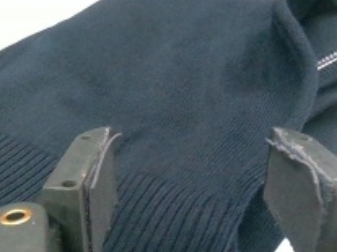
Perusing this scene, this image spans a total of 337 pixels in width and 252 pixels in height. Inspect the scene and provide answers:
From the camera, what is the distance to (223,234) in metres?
0.12

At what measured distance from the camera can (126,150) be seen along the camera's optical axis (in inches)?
7.38

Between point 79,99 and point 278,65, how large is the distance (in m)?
0.13

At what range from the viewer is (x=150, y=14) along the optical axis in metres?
0.31

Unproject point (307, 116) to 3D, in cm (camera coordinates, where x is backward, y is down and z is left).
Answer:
(-18.9, -0.5, -7.3)

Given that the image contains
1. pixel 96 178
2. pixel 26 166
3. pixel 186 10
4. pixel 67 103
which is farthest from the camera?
pixel 186 10

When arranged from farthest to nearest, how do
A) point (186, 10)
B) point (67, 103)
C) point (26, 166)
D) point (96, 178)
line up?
point (186, 10), point (67, 103), point (26, 166), point (96, 178)

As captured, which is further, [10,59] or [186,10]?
[186,10]

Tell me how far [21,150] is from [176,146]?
0.08 meters

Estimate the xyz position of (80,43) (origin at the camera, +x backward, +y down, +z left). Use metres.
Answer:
(-0.269, -0.062, 0.066)

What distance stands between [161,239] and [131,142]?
71mm

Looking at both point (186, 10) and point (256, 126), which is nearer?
point (256, 126)

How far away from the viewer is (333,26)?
0.24 meters

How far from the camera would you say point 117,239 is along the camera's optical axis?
0.12 meters

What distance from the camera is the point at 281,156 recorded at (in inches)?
3.68

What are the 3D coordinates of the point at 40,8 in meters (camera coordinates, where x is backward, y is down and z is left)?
(-0.401, -0.131, 0.144)

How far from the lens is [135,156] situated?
0.18 metres

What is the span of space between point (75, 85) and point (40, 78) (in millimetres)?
25

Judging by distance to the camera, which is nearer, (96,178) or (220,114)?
(96,178)

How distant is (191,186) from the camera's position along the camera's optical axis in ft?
0.53

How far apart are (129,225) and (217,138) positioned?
0.08 m

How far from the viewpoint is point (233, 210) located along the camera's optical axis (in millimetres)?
135

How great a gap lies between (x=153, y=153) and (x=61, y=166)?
0.343 ft
